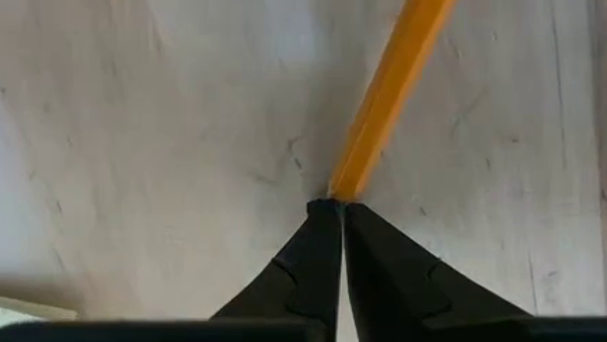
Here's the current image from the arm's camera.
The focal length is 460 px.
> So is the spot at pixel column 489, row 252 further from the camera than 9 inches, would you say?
no
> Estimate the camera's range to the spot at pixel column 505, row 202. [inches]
3.8 inches
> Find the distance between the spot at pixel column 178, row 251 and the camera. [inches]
4.4 inches
